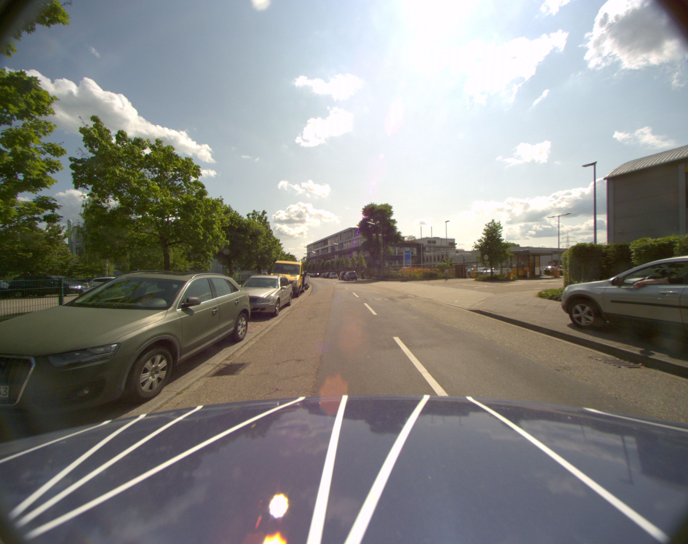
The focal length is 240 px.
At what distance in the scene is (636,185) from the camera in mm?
14780

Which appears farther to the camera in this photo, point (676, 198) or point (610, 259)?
point (676, 198)

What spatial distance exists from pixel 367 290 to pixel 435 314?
1087cm

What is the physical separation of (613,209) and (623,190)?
3.88 ft

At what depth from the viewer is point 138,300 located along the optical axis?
180 inches

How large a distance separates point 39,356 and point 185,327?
4.68ft

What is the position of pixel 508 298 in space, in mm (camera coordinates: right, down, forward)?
(8276, 1213, 12282)

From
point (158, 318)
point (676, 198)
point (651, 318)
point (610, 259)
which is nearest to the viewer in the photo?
point (158, 318)

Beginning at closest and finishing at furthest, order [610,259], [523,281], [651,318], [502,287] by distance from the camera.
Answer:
[651,318] < [610,259] < [502,287] < [523,281]

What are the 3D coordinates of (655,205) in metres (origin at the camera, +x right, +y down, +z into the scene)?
(18.16, -4.03, 14.14)

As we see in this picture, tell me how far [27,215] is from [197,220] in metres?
5.00

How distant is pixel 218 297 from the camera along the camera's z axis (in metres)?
5.35

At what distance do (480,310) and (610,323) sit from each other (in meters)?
4.36

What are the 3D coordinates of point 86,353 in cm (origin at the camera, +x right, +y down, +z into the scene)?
(-270, 82, 252)

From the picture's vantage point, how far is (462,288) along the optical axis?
18818 millimetres

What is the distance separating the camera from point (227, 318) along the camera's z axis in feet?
16.0

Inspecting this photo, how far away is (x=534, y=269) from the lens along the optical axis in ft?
102

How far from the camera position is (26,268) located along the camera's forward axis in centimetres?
1976

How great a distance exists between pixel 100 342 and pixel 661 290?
8.31m

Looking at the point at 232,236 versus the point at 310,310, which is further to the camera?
the point at 232,236

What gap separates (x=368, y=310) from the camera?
1007 centimetres

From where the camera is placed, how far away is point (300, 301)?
46.1 feet

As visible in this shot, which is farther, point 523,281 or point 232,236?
point 523,281
